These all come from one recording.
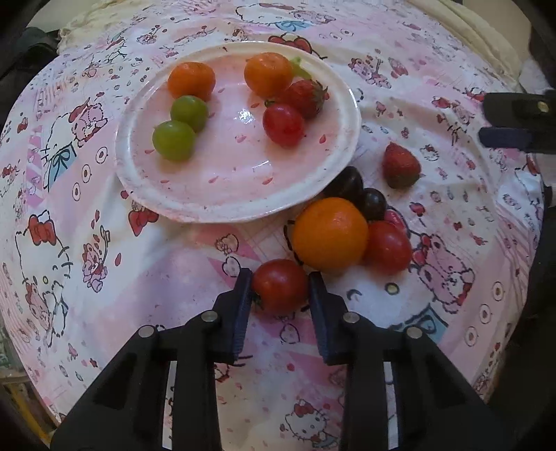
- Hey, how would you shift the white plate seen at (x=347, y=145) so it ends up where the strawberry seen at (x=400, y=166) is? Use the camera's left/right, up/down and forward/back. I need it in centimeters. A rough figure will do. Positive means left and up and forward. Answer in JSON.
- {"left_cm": -4, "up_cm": -1, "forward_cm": 0}
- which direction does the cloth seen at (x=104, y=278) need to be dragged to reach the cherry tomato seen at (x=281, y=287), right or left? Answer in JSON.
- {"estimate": "right"}
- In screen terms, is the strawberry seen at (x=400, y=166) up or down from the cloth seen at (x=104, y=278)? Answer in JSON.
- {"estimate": "up"}
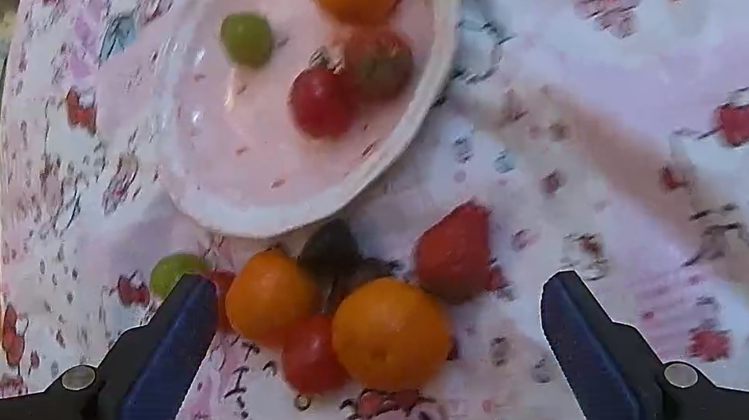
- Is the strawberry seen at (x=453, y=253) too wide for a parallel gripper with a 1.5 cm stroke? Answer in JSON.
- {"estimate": true}
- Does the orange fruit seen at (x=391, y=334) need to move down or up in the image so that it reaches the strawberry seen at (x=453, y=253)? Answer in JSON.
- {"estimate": "up"}
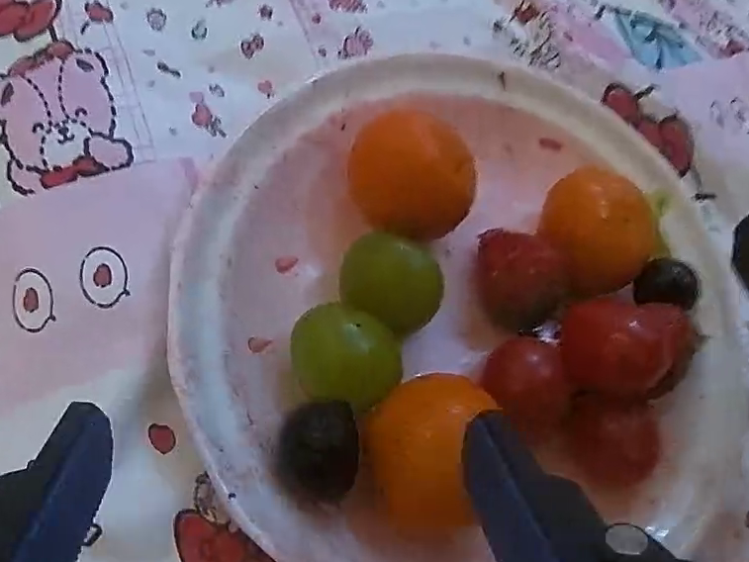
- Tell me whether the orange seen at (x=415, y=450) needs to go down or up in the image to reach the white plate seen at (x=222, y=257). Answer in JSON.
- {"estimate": "up"}
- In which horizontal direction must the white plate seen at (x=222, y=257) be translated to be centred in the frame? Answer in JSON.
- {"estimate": "right"}
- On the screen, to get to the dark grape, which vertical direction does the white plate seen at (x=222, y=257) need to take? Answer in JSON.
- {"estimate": "down"}
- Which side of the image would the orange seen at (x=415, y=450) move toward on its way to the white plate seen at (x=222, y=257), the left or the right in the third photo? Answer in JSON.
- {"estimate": "left"}
